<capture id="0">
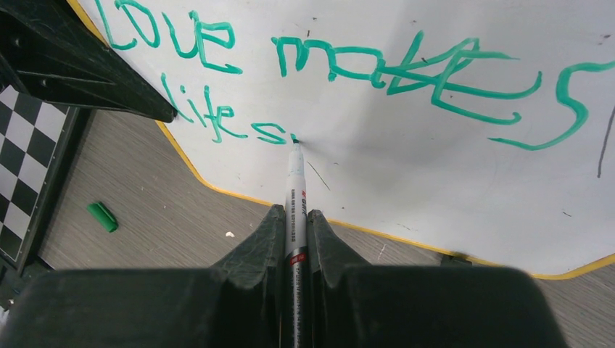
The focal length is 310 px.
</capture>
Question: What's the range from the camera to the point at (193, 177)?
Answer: 32.8cm

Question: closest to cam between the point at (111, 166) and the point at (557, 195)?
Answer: The point at (557, 195)

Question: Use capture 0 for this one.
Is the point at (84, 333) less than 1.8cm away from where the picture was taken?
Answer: Nope

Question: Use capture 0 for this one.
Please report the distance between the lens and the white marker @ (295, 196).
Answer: 14.3cm

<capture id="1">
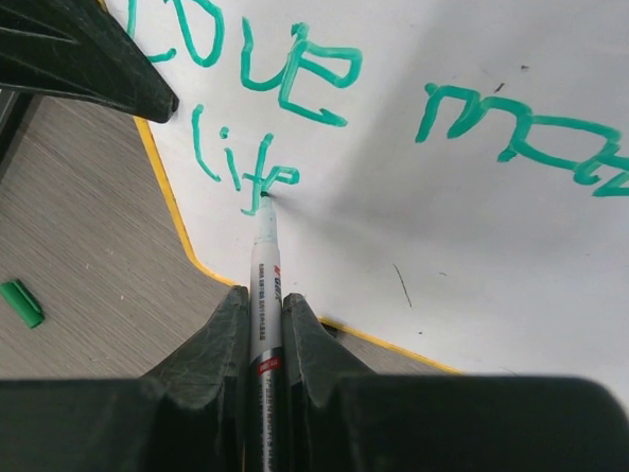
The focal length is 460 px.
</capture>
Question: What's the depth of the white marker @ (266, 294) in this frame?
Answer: 13.4cm

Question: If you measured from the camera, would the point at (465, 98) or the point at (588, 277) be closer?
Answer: The point at (465, 98)

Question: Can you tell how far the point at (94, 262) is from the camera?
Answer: 31.7cm

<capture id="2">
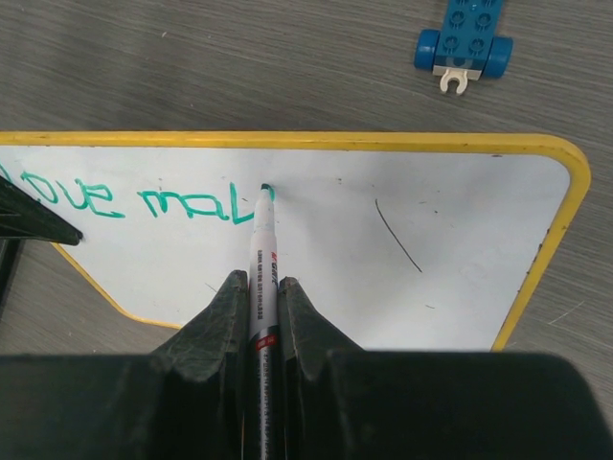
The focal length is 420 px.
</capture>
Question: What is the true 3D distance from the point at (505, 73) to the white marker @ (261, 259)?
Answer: 26.4cm

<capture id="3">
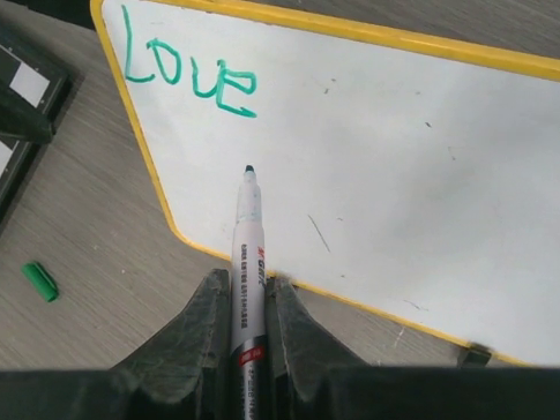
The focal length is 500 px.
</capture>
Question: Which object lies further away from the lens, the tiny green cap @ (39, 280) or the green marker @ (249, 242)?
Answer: The tiny green cap

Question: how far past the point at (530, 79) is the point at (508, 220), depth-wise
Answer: 5.7cm

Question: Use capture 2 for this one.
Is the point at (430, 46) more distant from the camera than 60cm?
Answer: Nope

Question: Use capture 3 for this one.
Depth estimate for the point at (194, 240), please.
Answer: 37.7cm

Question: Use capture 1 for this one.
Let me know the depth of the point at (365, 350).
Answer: 28.7cm

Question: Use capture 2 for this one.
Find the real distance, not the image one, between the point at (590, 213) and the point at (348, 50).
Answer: 21.4cm

